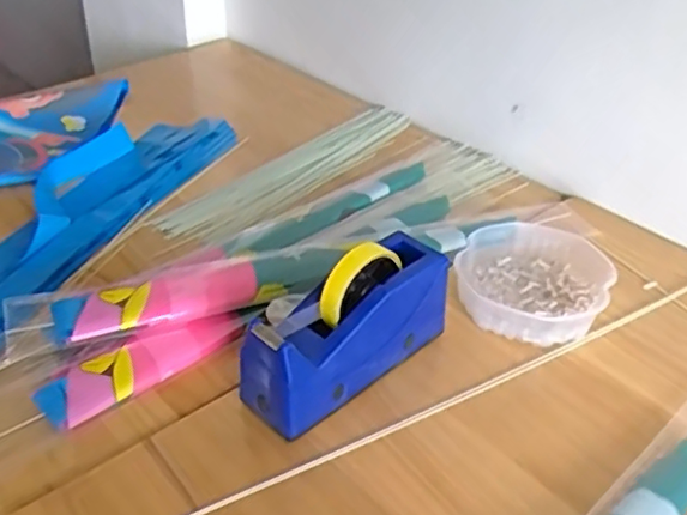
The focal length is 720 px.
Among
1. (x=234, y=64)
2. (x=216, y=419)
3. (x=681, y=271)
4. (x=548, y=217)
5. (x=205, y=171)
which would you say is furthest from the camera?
(x=234, y=64)

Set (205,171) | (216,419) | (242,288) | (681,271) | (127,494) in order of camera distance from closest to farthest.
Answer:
(127,494)
(216,419)
(242,288)
(681,271)
(205,171)

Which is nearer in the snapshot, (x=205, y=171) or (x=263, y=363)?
(x=263, y=363)

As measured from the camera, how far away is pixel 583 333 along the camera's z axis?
71.5cm

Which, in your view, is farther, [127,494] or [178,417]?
[178,417]

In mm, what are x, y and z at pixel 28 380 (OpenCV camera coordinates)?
(-286, 111, 652)

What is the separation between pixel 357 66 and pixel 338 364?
0.761 m

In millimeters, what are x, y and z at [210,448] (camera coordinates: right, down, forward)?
(-111, 160, 602)

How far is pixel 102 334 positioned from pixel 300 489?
0.776 feet

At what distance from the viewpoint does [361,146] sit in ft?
3.517

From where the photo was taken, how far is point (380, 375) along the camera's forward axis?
666mm

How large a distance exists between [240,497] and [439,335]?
25.5 cm

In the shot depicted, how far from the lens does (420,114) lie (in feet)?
3.647

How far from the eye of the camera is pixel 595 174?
92.1 centimetres

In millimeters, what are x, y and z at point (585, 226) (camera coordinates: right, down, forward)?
(296, -37, 879)

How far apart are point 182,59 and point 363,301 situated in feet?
3.188

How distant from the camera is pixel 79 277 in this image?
79.2 cm

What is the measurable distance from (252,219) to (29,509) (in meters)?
0.438

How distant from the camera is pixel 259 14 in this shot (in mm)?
1576

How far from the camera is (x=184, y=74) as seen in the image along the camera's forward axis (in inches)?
56.05

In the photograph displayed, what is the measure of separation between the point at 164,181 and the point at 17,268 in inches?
9.44

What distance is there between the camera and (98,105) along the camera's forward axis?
1168 millimetres

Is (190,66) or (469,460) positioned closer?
(469,460)
